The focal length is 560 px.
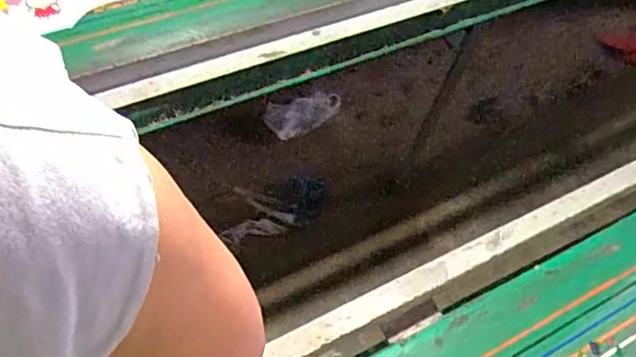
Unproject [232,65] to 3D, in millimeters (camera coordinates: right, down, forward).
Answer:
(-122, -163, 798)

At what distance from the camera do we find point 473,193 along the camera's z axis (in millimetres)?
1704

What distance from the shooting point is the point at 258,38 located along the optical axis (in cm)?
79.0

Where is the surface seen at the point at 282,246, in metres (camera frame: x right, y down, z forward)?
(-0.110, 0.211, 1.730)

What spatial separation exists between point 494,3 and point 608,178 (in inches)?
15.91

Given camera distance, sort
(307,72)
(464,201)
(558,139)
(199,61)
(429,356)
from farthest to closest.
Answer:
(558,139), (464,201), (307,72), (199,61), (429,356)

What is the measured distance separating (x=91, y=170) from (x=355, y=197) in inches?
57.44

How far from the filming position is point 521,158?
177.6 centimetres

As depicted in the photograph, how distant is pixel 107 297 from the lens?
25.6 centimetres

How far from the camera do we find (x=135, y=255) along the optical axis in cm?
25.7

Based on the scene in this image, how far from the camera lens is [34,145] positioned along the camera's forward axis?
0.215 m

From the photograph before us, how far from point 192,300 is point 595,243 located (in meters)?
0.565

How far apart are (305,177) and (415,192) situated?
34.1 cm

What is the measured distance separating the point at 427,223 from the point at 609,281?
1037 millimetres

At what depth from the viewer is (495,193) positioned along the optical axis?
5.742 ft

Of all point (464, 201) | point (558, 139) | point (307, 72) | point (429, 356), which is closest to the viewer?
point (429, 356)

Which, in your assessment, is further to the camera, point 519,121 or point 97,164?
point 519,121

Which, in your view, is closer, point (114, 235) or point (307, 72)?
point (114, 235)

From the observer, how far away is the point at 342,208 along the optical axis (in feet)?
5.526

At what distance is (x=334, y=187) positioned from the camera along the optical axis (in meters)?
1.686

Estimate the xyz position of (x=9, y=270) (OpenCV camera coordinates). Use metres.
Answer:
(-0.119, 0.035, 0.215)

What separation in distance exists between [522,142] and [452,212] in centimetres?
34.0

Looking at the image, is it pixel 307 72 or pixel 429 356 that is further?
pixel 307 72
